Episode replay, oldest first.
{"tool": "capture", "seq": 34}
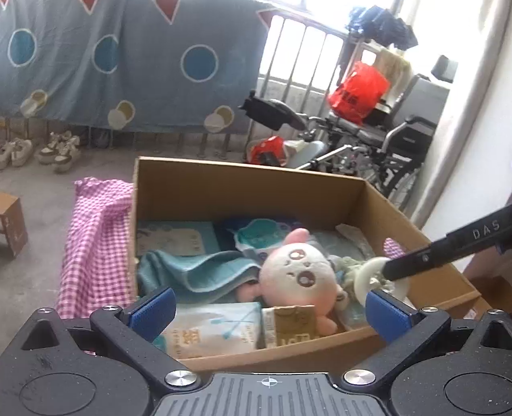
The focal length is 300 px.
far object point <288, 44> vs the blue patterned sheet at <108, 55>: point <288, 44>
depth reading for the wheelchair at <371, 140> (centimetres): 124
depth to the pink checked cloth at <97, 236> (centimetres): 35
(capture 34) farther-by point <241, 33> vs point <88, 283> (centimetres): 119
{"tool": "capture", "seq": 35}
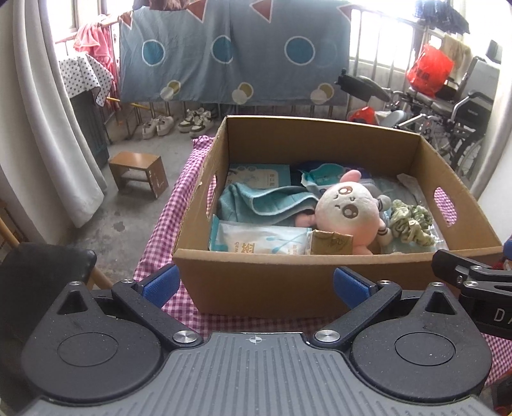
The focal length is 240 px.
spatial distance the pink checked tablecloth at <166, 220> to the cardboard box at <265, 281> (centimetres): 20
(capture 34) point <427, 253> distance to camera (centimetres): 18
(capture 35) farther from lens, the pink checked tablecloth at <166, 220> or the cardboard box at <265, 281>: pink checked tablecloth
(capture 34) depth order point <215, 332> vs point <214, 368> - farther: point <215, 332>
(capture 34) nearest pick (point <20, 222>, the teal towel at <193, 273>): teal towel at <193, 273>
